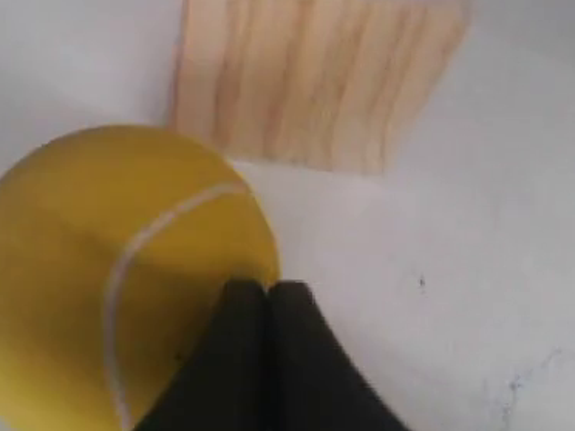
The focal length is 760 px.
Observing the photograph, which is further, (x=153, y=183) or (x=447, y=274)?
(x=447, y=274)

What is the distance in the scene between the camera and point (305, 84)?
0.180 metres

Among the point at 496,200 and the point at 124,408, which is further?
the point at 496,200

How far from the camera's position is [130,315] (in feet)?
0.368

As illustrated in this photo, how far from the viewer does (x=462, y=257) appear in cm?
20.8

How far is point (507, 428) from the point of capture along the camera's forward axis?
7.33 inches

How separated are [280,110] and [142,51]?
0.057 metres

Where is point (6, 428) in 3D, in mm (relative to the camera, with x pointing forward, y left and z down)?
(162, 58, 44)

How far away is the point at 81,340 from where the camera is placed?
0.112 m

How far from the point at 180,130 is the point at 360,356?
0.072m

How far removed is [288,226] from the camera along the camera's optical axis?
201 millimetres

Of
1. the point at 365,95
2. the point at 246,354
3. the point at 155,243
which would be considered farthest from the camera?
the point at 365,95

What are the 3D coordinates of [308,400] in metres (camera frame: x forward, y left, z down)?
(0.085, -0.002, 0.020)

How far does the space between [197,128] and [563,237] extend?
4.17 inches

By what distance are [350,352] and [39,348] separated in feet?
0.299

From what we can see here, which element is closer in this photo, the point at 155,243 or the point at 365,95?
the point at 155,243

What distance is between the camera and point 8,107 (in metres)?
0.202

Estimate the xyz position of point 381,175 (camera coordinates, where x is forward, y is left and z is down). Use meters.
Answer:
(0.213, -0.026, -0.011)

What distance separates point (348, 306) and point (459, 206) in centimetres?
4.7

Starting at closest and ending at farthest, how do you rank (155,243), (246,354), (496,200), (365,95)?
(246,354) < (155,243) < (365,95) < (496,200)

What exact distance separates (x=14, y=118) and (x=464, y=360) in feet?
0.431

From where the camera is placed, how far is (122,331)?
0.112 meters

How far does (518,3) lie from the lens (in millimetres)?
266
